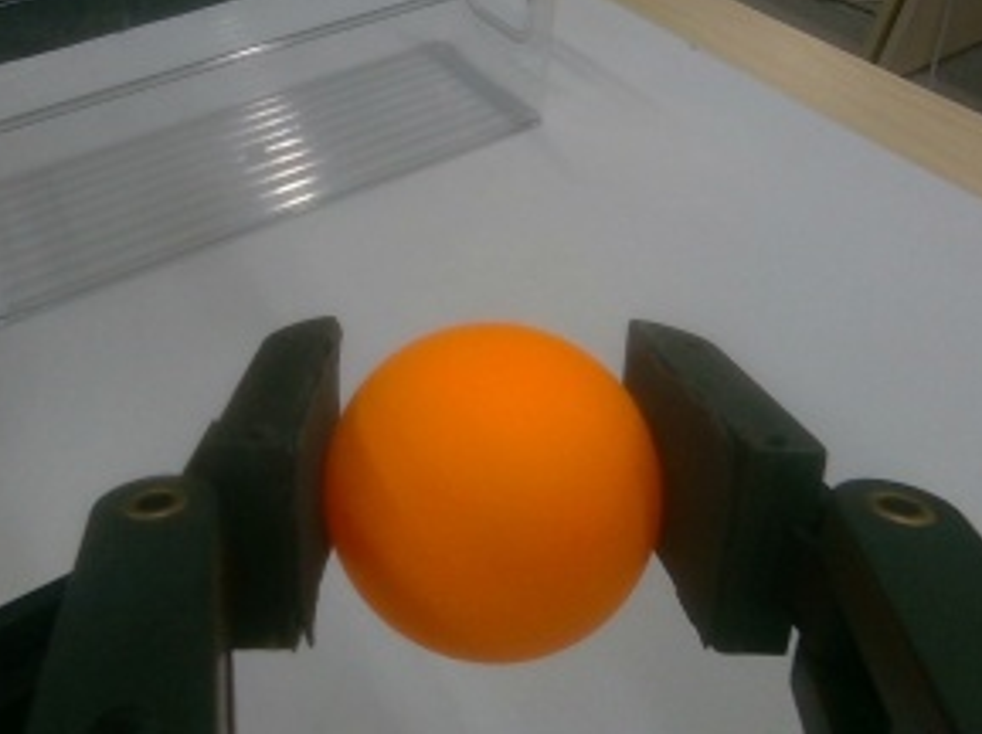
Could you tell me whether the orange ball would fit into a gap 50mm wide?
yes
